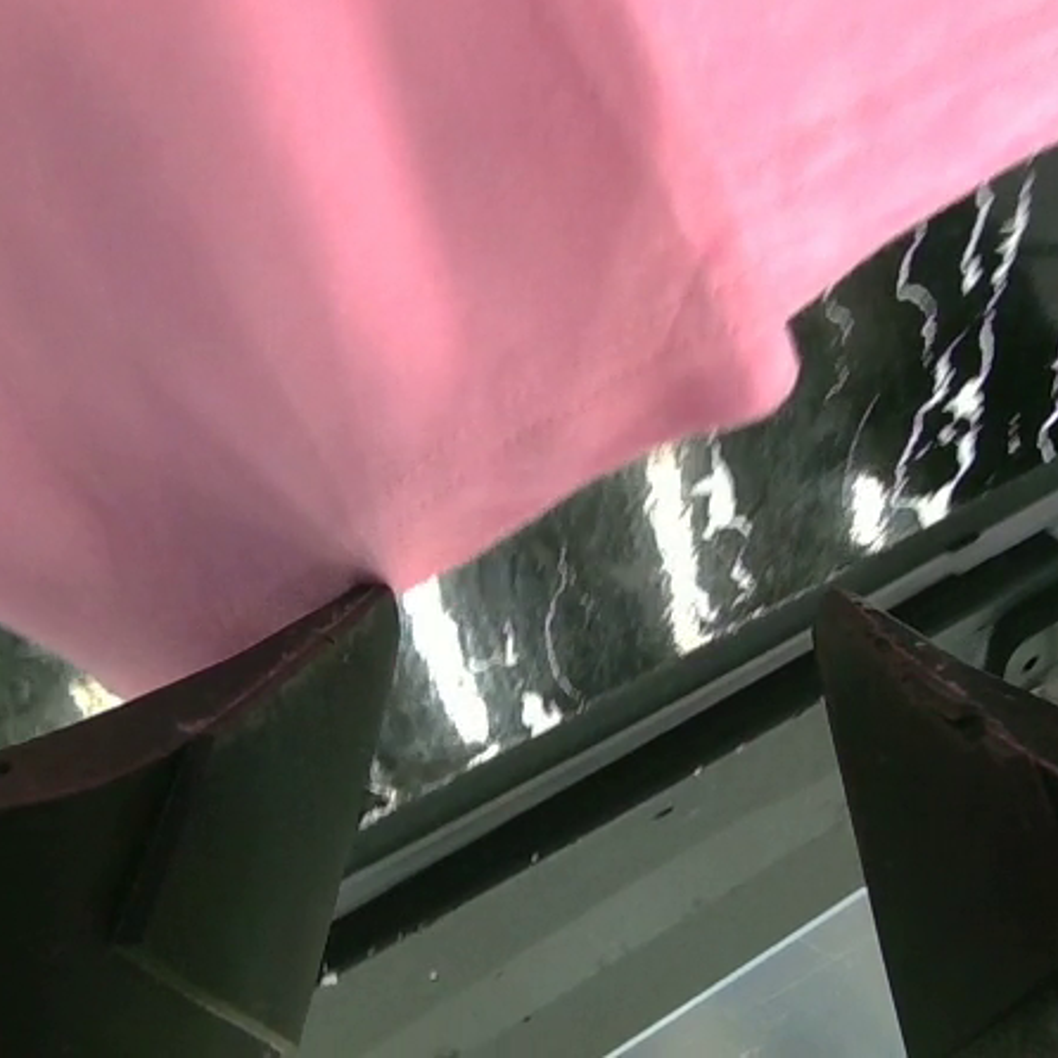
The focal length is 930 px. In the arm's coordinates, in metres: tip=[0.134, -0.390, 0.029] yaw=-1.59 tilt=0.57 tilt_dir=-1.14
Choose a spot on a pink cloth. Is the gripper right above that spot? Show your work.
Pink cloth: pixel (285, 250)
Spot straight below the gripper: (541, 547)
Gap right in the picture ≈ -0.033 m
Gap up in the picture ≈ 0.061 m
Picture right, in the arm's axes = (cos(yaw), sin(yaw)) = (cos(-1.59), sin(-1.59)) = (-0.019, -1.000)
Picture up, in the arm's axes = (-sin(yaw), cos(yaw)) = (1.000, -0.019)
Move = gap right * picture right + gap up * picture up = -0.033 * (-0.019, -1.000) + 0.061 * (1.000, -0.019) = (0.062, 0.032) m
Goal = tip + move = (0.134, -0.390) + (0.062, 0.032) = (0.196, -0.358) m
Length of the move = sqrt(0.062^2 + 0.032^2) = 0.070 m
Lined up (within 0.02 m)? 0.070 >= 0.02, so no
